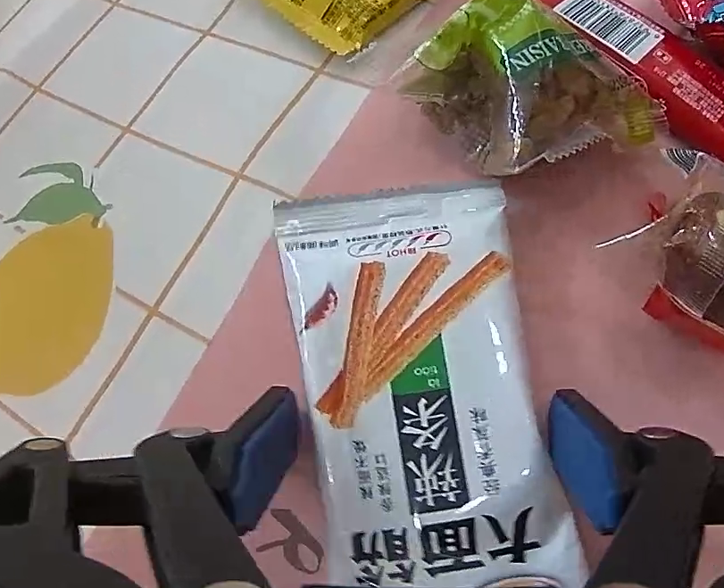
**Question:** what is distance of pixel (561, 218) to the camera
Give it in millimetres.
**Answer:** 186mm

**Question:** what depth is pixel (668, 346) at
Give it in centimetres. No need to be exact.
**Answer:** 17cm

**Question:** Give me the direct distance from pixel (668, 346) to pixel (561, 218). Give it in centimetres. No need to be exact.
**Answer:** 5cm

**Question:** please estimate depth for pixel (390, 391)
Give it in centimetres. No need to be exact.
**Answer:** 14cm

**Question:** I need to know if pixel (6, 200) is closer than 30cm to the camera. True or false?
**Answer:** true

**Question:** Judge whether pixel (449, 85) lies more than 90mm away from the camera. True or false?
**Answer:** true

